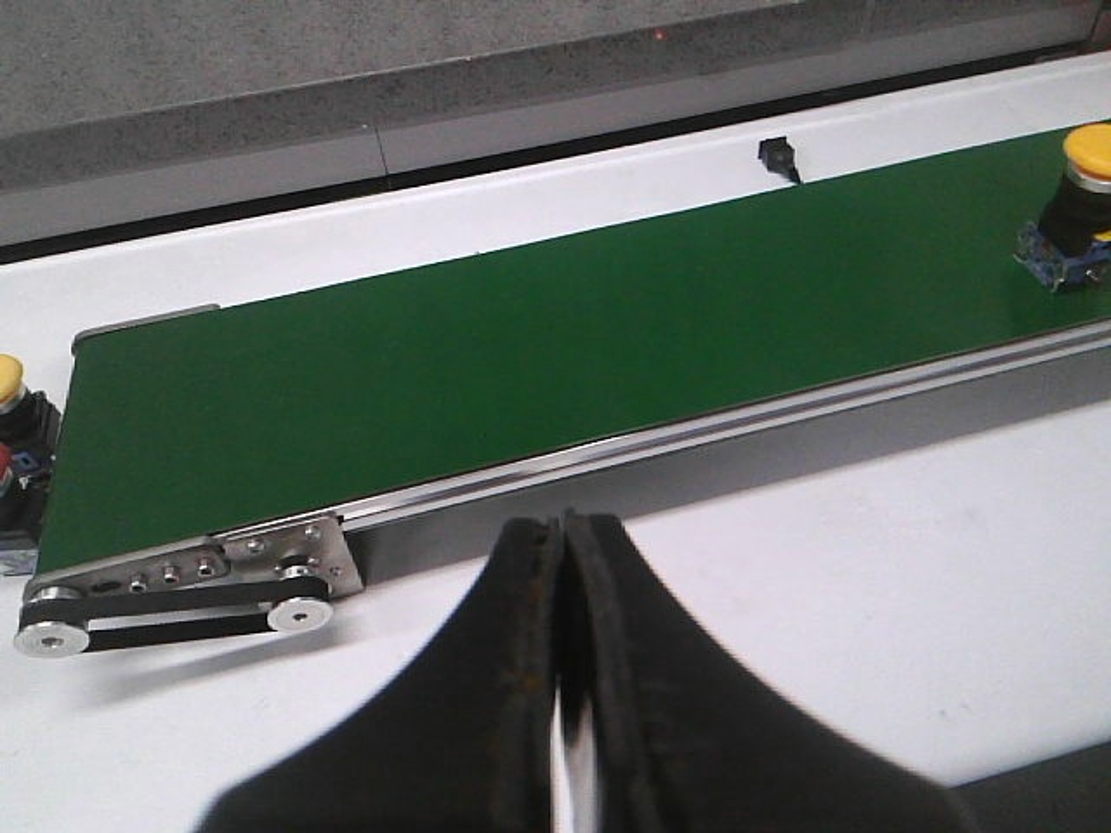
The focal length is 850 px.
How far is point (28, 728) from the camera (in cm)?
38.9
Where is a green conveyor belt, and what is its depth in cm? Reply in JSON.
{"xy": [256, 412], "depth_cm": 41.6}
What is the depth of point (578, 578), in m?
0.100
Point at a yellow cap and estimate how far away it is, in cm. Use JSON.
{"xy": [9, 365], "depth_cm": 44.4}
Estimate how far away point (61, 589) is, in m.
0.358
